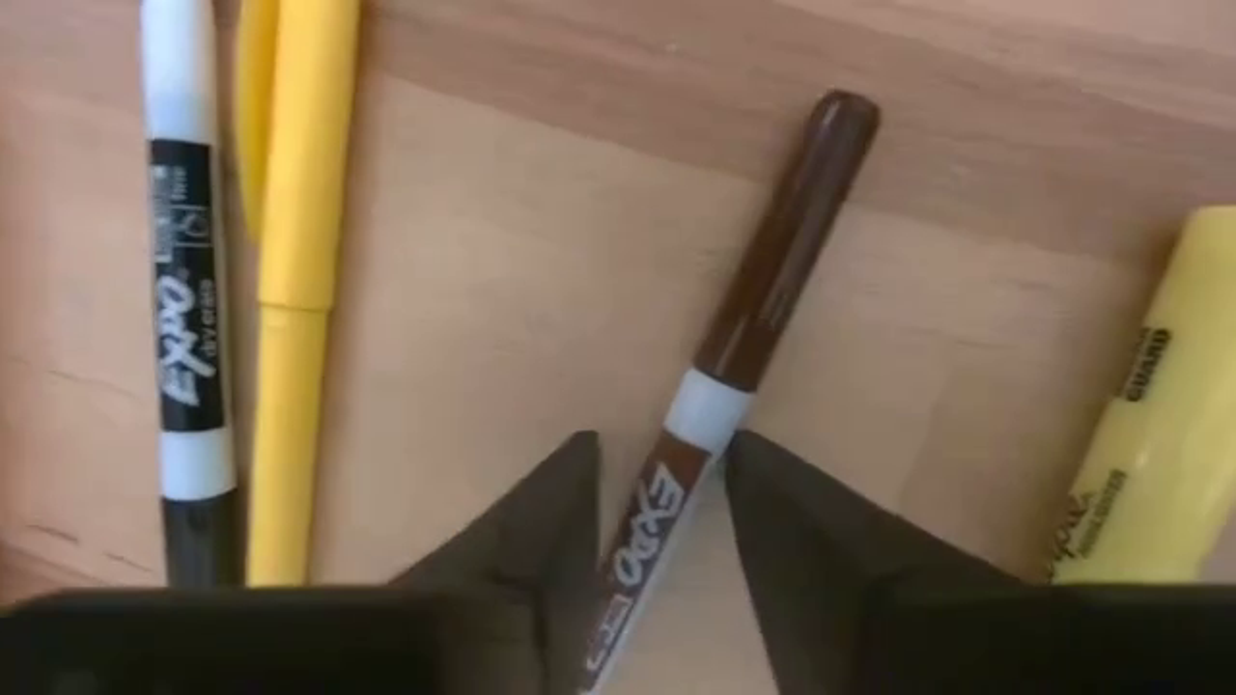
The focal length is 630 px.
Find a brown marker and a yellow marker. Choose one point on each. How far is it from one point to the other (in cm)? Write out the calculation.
Brown marker: pixel (773, 273), depth ≈ 9.3 cm
Yellow marker: pixel (300, 290), depth ≈ 10.0 cm
Gap across the image ≈ 7.4 cm
Depth gap = 10.0 - 9.3 = 0.7 cm
Total distance = √(gap across the image² + depth gap²) = √(7.4² + 0.7²) = 7.4 cm
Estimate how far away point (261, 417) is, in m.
0.102
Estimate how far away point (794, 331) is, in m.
0.101
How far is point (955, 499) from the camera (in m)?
0.104
